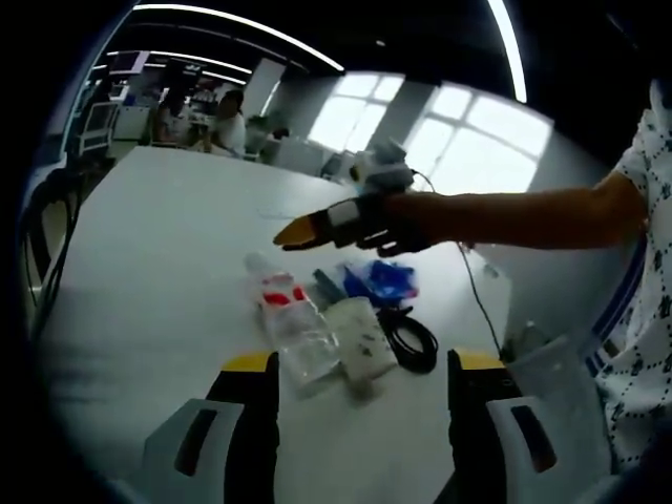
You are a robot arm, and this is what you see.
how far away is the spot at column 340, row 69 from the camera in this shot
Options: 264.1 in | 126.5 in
126.5 in
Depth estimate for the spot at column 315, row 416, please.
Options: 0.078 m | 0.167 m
0.167 m
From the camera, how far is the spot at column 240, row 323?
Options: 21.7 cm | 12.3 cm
21.7 cm
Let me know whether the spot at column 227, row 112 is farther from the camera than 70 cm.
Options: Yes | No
Yes
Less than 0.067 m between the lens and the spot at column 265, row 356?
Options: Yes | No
No
